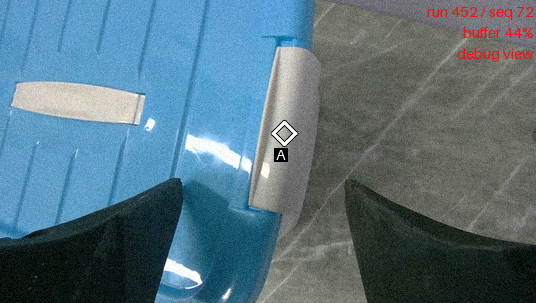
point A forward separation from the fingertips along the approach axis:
1.0 centimetres
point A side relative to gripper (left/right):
right
